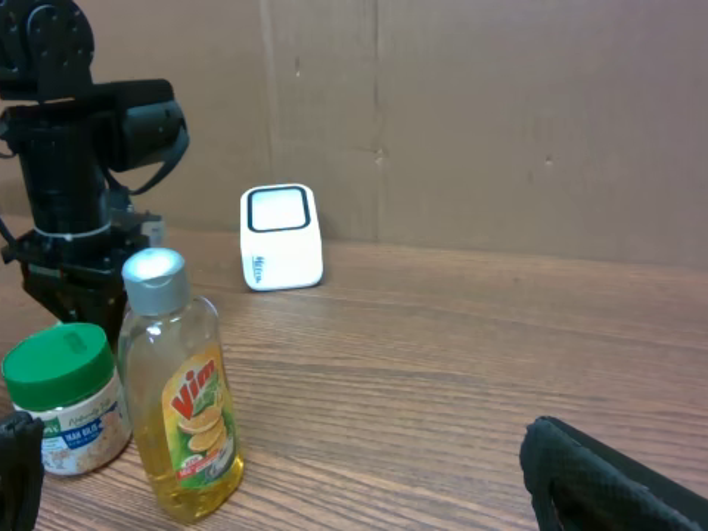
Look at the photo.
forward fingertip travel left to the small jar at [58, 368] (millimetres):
172
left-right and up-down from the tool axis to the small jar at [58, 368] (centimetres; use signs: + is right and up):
(-15, -11)
